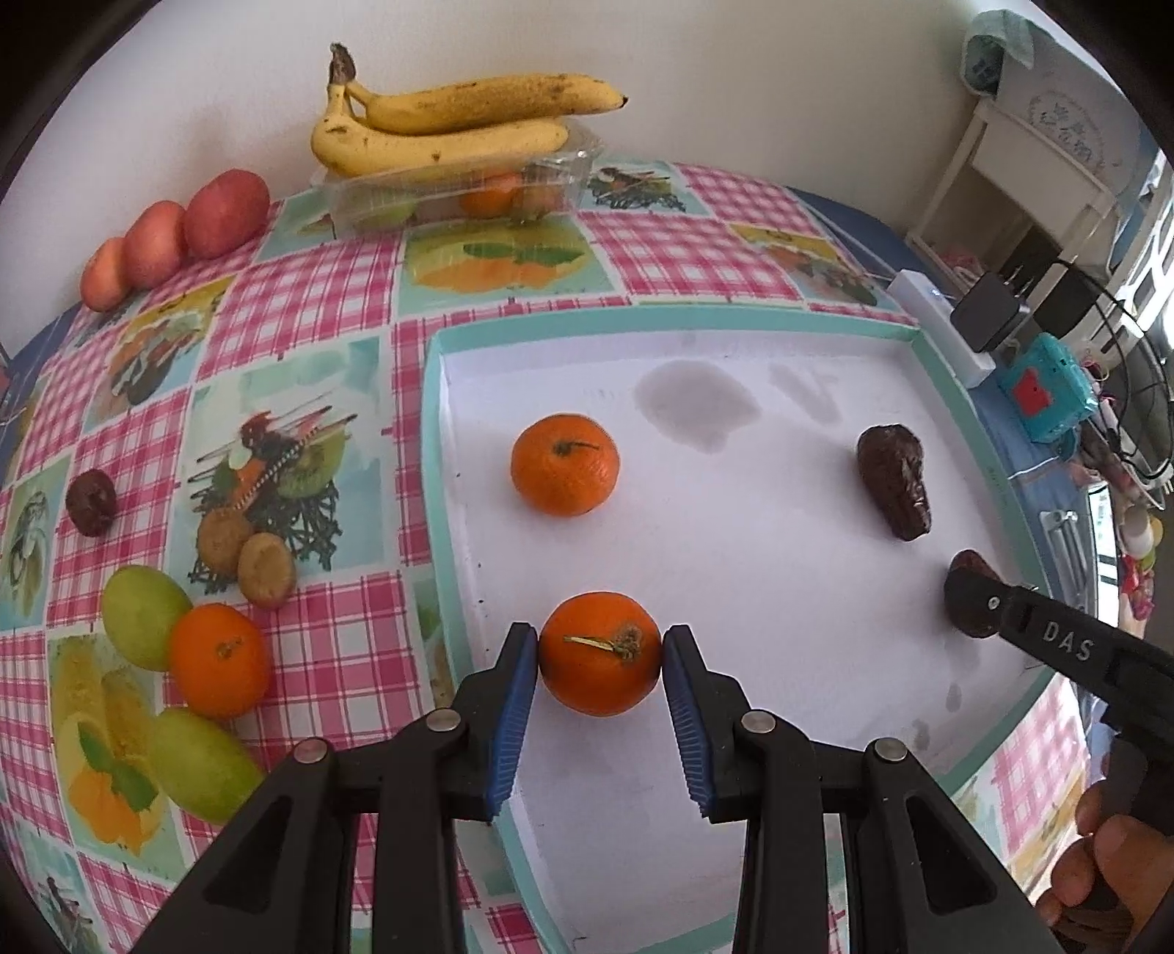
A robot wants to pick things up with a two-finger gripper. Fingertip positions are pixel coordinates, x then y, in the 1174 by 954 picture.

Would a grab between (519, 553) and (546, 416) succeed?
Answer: Yes

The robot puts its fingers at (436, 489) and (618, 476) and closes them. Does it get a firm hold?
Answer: No

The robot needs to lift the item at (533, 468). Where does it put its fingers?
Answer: [[486, 473], [639, 493]]

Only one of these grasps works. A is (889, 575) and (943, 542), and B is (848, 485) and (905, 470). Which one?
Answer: B

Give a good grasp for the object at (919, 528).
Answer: [[858, 429], [921, 555]]

